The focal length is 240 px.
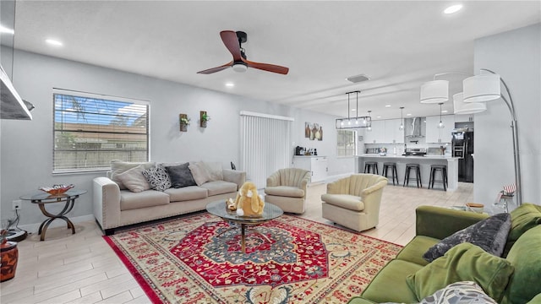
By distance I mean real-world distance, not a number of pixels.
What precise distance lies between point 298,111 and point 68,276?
6736 millimetres

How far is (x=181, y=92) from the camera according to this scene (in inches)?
197

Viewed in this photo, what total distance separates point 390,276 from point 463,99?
7.14 ft

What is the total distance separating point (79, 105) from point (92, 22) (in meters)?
1.87

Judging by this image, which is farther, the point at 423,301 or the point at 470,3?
the point at 470,3

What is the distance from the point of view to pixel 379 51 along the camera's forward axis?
3334mm

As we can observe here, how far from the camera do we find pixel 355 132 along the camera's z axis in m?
10.7

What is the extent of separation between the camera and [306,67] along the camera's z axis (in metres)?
4.02

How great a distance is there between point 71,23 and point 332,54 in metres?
3.20

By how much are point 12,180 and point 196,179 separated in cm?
248

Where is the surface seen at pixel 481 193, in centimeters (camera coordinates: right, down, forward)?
(262, 52, 298)

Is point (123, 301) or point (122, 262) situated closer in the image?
point (123, 301)

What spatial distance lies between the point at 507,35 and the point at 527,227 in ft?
8.46

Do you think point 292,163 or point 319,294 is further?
point 292,163

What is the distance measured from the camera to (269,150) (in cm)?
679

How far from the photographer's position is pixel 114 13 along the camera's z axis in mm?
2438

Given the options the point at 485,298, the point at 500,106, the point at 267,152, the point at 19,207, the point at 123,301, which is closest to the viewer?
the point at 485,298

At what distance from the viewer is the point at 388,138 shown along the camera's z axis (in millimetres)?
10250

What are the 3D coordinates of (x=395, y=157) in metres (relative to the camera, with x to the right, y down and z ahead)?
(3.90, 0.17, 7.50)

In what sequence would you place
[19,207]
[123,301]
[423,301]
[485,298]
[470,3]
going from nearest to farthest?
[485,298], [423,301], [123,301], [470,3], [19,207]

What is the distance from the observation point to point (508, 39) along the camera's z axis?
2.76 metres

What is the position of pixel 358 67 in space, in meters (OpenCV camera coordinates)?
(1.49, -1.41, 4.03)

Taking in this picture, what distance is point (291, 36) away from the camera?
2928 mm
